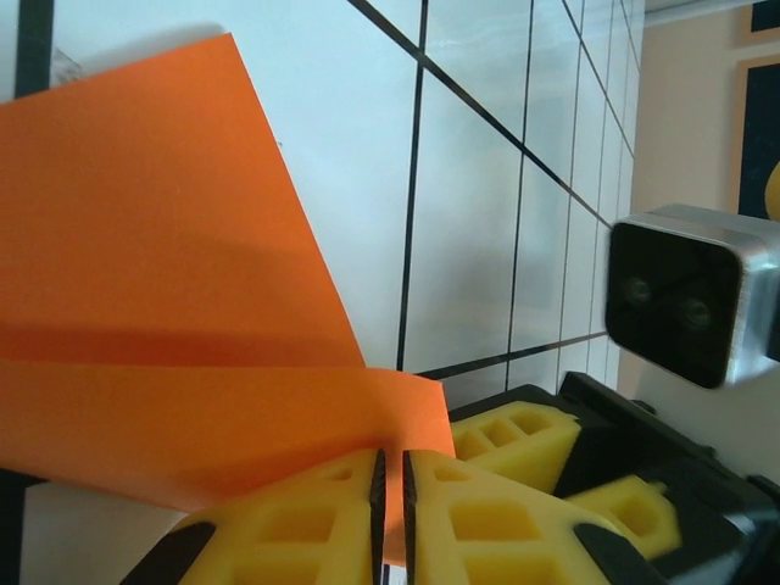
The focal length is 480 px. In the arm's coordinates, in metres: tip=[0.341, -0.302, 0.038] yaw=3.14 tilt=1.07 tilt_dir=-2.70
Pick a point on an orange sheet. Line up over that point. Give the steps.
Orange sheet: pixel (159, 244)
Going straight down, the gripper lands at: (392, 470)
Offset right in the picture ≈ -0.030 m
Offset up in the picture ≈ 0.043 m
Picture right, in the arm's axes = (cos(yaw), sin(yaw)) = (cos(3.14), sin(3.14)) = (-1.000, 0.002)
Picture up, in the arm's axes = (-sin(yaw), cos(yaw)) = (-0.002, -1.000)
Move = offset right * picture right + offset up * picture up = -0.030 * (-1.000, 0.002) + 0.043 * (-0.002, -1.000) = (0.030, -0.043) m
Target = tip + move = (0.341, -0.302) + (0.030, -0.043) = (0.371, -0.345) m
Length of the move = sqrt(0.030^2 + (-0.043)^2) = 0.052 m
Already lined up (within 0.02 m)? 0.052 >= 0.02, so no
